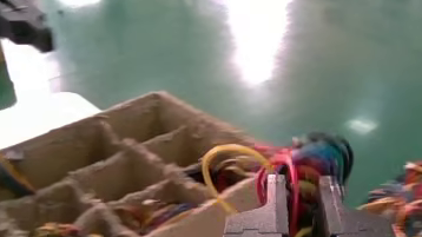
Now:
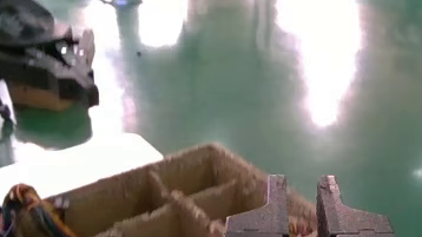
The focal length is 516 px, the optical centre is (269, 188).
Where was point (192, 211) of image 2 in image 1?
[146, 157]
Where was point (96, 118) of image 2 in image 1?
[18, 83]
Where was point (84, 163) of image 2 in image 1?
[21, 121]
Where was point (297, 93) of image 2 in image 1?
[229, 49]
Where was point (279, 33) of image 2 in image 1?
out of view
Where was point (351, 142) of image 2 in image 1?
[288, 94]
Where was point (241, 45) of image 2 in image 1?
[168, 0]
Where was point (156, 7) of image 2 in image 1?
out of view
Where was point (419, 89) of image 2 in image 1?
[349, 40]
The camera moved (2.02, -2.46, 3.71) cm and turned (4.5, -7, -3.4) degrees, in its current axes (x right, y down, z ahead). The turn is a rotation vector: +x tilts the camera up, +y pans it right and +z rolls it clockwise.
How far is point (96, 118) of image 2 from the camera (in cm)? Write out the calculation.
Same point in image 1: (18, 83)
Lens distortion: small
Corrected for the turn = (18, 83) rotated by (-4.5, 7, 3.4) degrees = (100, 117)
Shift in x = 100 − 96 = 4 px, too small to triangulate
Estimated depth ≈ 322.0 cm
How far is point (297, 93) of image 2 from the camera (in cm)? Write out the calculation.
Same point in image 1: (229, 49)
Lens distortion: small
Corrected for the turn = (229, 49) rotated by (-4.5, 7, 3.4) degrees = (299, 92)
Shift in x = 299 − 297 = 2 px, too small to triangulate
Estimated depth ≈ 358.4 cm
